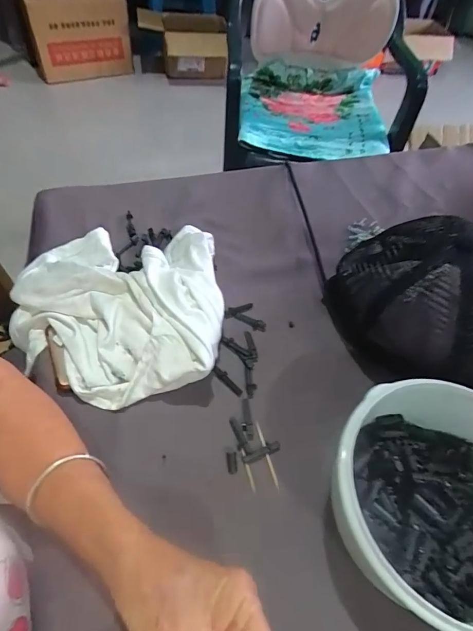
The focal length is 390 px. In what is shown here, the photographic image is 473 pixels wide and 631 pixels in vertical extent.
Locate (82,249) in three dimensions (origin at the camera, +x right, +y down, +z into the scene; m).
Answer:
(-0.186, -0.080, 0.466)

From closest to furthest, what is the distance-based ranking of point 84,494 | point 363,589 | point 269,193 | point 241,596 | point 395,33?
point 241,596
point 84,494
point 363,589
point 269,193
point 395,33

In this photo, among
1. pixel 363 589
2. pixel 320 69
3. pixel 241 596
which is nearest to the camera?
pixel 241 596

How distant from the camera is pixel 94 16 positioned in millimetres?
1425

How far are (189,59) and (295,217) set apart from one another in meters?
1.46

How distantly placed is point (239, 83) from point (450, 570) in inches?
35.67

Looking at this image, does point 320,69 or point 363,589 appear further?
point 320,69

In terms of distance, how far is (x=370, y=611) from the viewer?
0.946 ft

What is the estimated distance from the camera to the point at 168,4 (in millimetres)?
1747

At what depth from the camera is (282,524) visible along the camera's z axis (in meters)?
0.32

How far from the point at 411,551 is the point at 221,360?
8.65 inches

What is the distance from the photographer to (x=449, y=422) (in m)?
0.33

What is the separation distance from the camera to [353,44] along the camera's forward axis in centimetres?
93.2

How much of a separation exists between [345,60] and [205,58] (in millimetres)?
846

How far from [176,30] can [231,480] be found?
1.75m

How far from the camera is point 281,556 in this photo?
305 millimetres

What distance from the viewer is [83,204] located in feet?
1.70

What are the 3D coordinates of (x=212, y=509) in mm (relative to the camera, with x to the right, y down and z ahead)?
(-20, 158, 315)

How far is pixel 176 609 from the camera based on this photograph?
219 mm

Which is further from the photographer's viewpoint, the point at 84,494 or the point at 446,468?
the point at 446,468

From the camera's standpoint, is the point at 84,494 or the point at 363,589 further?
the point at 363,589

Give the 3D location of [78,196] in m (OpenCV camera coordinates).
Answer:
(-0.210, -0.158, 0.514)

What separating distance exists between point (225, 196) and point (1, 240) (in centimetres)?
112.6
